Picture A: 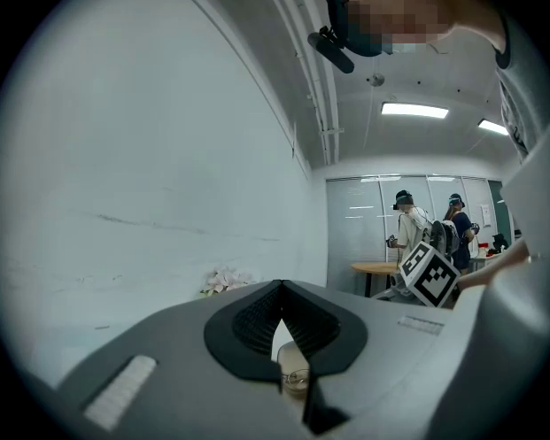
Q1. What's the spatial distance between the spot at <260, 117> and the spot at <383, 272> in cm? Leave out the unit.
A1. 178.9

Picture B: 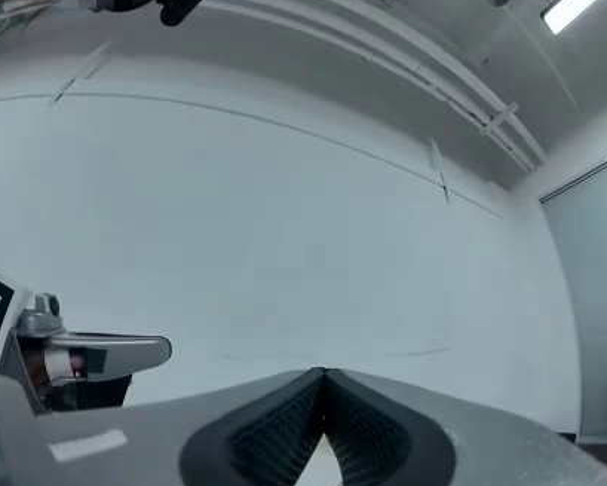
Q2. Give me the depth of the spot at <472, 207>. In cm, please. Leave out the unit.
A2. 142.8

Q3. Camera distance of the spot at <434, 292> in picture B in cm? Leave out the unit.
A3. 98.8

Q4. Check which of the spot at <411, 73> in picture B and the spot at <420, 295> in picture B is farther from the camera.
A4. spot at <411, 73> in picture B

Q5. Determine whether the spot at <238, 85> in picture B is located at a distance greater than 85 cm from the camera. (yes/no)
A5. Yes.

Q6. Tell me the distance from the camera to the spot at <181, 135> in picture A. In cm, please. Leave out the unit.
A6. 34.0

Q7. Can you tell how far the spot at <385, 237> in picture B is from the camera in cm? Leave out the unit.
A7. 102.1

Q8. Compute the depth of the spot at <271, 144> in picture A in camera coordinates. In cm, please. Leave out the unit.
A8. 93.5

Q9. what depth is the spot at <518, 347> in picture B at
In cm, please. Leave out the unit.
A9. 104.6

